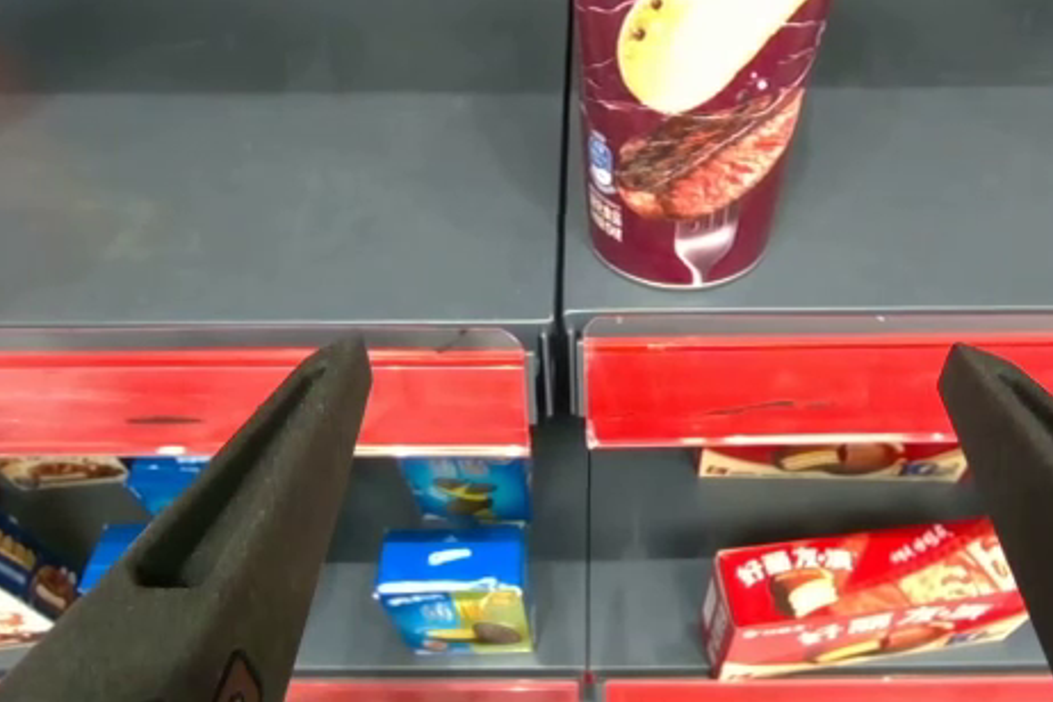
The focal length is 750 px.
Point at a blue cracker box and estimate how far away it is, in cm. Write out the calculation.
Location: (452, 596)
Opposite edges: (375, 597), (525, 587)
Size in pixels = sqrt((525 - 375)^2 + (597 - 587)^2) = 150 px
Actual size ≈ 10.5 cm
Distance from the camera = focal length * actual size / size in pixels = 750 * 10.5 / 150 = 52.5 cm
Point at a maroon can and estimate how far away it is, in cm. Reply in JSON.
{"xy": [698, 44], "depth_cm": 18.9}
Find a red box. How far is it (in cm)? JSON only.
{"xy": [821, 602], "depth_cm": 50.9}
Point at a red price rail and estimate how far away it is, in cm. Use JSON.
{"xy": [714, 379], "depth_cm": 25.4}
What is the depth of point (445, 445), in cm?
27.0
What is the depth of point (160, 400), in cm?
25.9
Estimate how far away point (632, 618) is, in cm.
62.8
